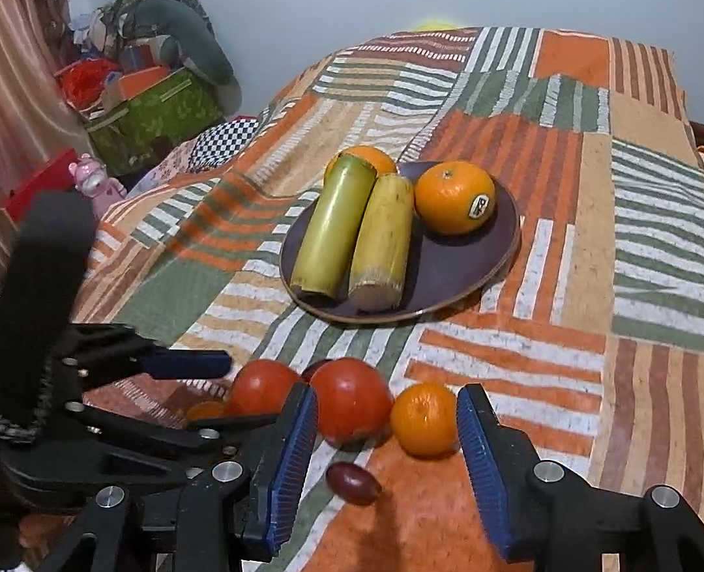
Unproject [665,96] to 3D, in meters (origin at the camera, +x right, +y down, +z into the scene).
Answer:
(0.440, -0.280, 0.398)

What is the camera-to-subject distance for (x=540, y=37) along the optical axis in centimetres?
51.2

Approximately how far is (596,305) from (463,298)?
0.09 m

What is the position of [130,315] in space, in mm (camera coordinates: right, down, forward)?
(-211, 26, 342)

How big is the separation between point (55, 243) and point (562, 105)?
51.7cm

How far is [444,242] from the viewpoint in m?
0.30

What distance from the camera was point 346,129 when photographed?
489 millimetres

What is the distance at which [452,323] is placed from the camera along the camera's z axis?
24.8 cm

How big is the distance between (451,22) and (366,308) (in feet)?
4.08

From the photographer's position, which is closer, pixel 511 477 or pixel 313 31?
pixel 511 477

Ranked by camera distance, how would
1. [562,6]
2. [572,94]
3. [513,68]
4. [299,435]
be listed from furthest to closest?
[562,6] > [513,68] > [572,94] > [299,435]

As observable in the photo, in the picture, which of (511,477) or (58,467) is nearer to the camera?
(511,477)

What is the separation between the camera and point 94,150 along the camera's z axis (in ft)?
4.71

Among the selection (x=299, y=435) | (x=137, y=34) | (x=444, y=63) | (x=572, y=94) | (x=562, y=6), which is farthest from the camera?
(x=137, y=34)

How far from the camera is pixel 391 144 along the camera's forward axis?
43.7cm

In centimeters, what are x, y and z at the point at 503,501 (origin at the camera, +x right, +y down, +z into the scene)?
(2.9, 4.3, 6.7)

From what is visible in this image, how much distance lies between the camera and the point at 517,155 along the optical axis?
372mm

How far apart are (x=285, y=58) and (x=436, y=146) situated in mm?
1277

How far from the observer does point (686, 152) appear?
1.106 feet

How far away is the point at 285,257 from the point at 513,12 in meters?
1.20

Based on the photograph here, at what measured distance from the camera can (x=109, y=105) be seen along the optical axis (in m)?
1.24

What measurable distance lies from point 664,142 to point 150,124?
1545 mm
